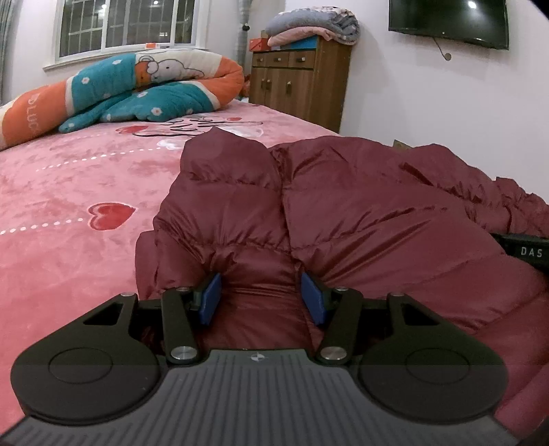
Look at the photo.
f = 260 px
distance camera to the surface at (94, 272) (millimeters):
150
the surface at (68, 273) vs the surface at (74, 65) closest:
surface at (68, 273)
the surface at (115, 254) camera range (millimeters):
171
